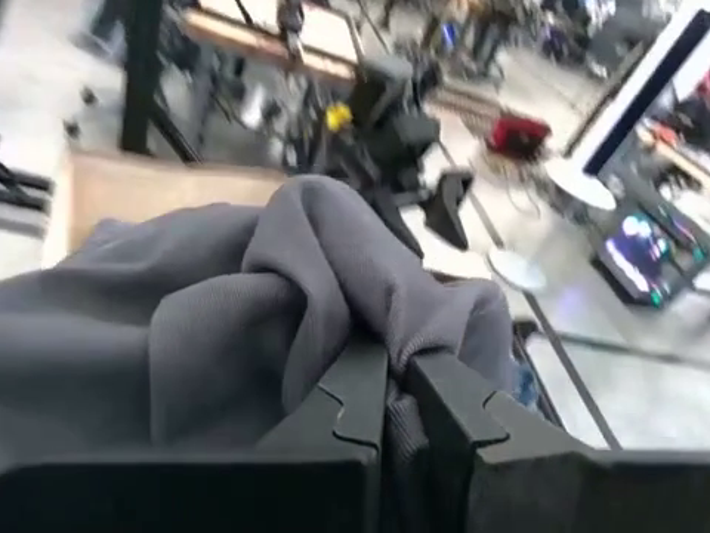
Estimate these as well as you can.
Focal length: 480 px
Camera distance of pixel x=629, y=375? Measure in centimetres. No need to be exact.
271 centimetres

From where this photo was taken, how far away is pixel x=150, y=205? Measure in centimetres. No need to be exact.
65 centimetres

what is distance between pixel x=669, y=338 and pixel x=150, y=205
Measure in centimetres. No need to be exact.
355 centimetres

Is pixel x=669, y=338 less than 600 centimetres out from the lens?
yes

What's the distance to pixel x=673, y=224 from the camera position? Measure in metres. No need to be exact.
3.32 metres

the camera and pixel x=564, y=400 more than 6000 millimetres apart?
no

